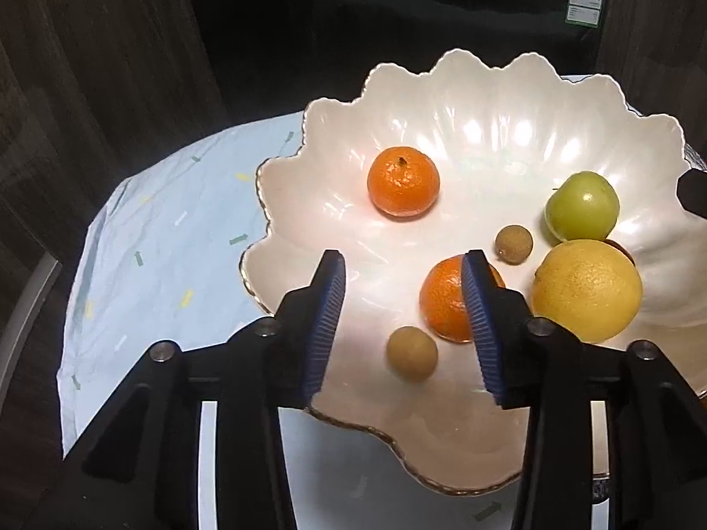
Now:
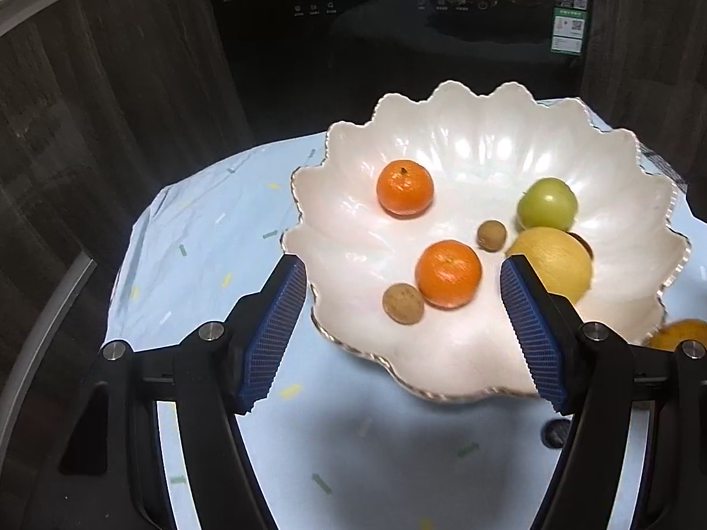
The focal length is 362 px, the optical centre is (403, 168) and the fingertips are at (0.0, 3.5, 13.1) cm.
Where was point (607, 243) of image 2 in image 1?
[651, 253]
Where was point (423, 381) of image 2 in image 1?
[439, 466]
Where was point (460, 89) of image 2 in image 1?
[469, 60]
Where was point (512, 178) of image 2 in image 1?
[532, 169]
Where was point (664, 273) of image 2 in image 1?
out of view
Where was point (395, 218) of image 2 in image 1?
[392, 221]
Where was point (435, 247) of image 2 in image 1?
[446, 263]
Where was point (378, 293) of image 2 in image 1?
[374, 328]
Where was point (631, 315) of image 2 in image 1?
[689, 347]
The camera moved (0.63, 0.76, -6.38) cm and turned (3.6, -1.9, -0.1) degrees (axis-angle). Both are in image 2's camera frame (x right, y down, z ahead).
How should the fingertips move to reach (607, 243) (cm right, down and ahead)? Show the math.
Match in image 1: (651, 253)
Lens distortion: too large to triangulate
Depth ≈ 25.1 cm
Right of the camera ≈ 16.3 cm
Down from the camera ≈ 6.0 cm
From the fingertips = (right, down, depth) − fingertips = (16.3, 6.0, 25.1) − (0.0, 3.5, 13.1) = (16.3, 2.5, 12.0) cm
Between the fingers? no
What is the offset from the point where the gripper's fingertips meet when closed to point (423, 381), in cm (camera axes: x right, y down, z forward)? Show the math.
Match in image 1: (439, 466)
Lens distortion: too large to triangulate
Depth ≈ 15.3 cm
Right of the camera ≈ 1.0 cm
Down from the camera ≈ 10.3 cm
From the fingertips = (right, down, depth) − fingertips = (1.0, 10.3, 15.3) − (0.0, 3.5, 13.1) = (1.0, 6.8, 2.2) cm
Between the fingers? no
